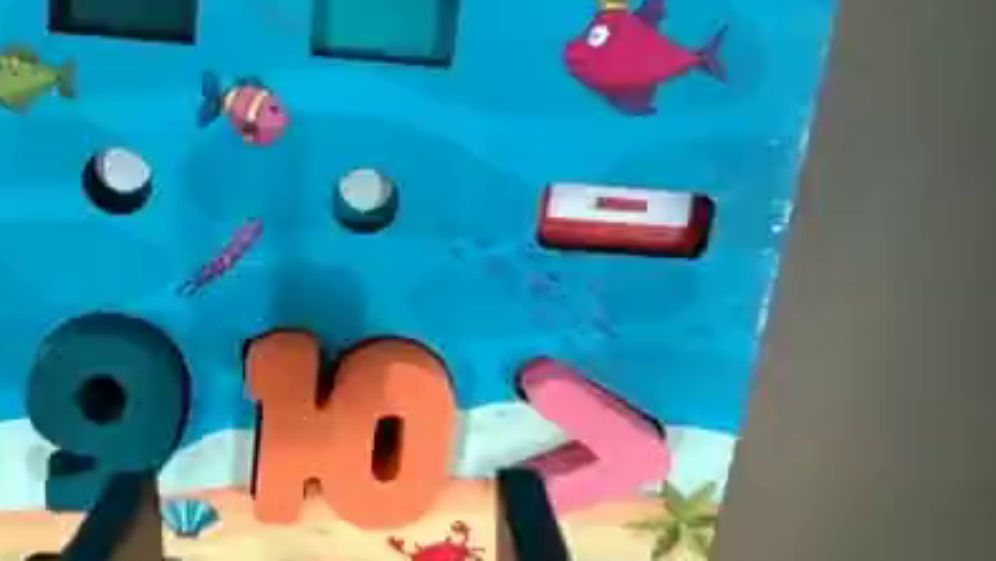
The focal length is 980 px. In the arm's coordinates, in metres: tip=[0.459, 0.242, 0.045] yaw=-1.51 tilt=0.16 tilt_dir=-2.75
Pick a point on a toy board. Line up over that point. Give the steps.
Toy board: pixel (6, 183)
Going straight down, the gripper lands at: (334, 399)
Gap right in the picture ≈ -0.059 m
Gap up in the picture ≈ 0.044 m
Picture right, in the arm's axes = (cos(yaw), sin(yaw)) = (cos(-1.51), sin(-1.51)) = (0.061, -0.998)
Picture up, in the arm's axes = (-sin(yaw), cos(yaw)) = (0.998, 0.061)
Move = gap right × picture right + gap up × picture up = -0.059 × (0.061, -0.998) + 0.044 × (0.998, 0.061) = (0.040, 0.062) m
Target = tip + move = (0.459, 0.242) + (0.040, 0.062) = (0.499, 0.304) m
Length of the move = √(0.040² + 0.062²) = 0.074 m
Lined up to begin with (within 0.02 m)? 0.074 ≥ 0.02, so no
